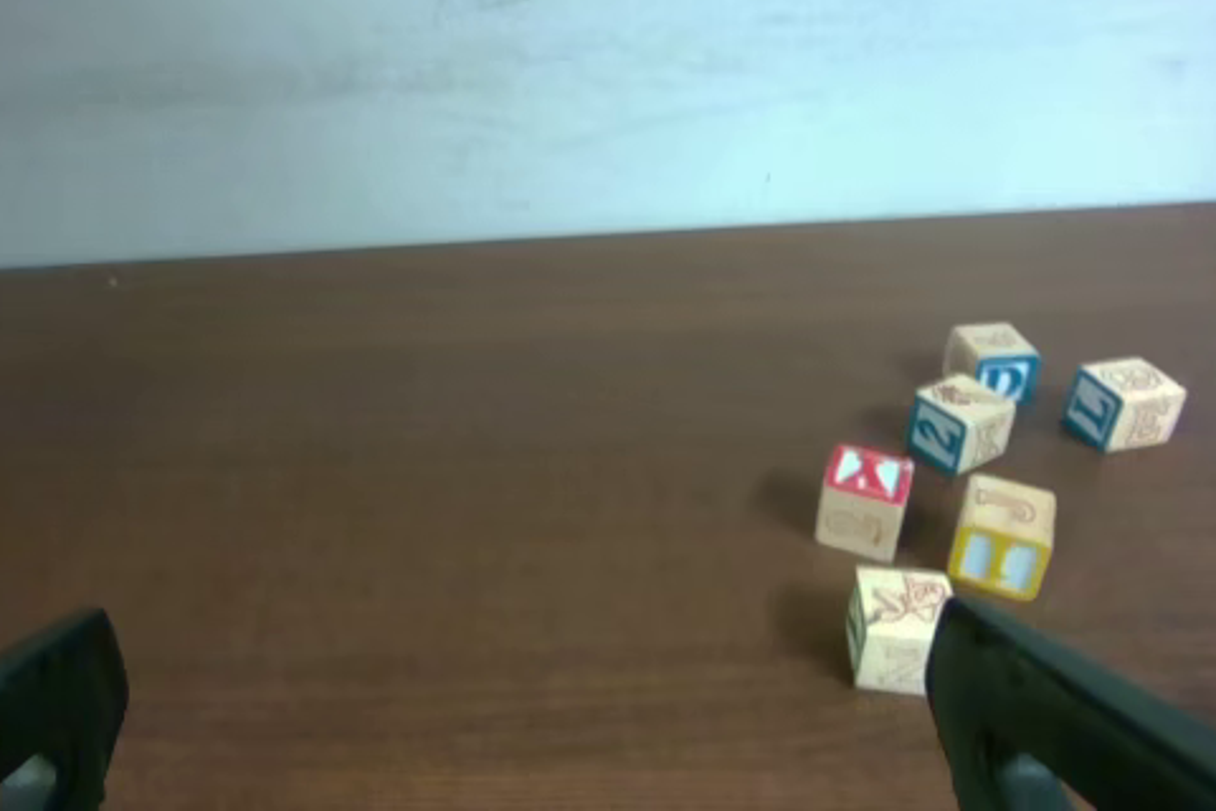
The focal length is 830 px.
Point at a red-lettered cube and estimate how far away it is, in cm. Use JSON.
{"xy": [865, 503], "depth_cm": 32.4}
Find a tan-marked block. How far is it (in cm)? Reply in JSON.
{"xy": [1004, 536], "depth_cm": 30.2}
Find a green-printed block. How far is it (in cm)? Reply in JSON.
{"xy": [961, 427], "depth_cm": 36.1}
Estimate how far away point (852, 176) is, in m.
0.610
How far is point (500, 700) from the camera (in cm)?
29.2
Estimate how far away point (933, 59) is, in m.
0.565
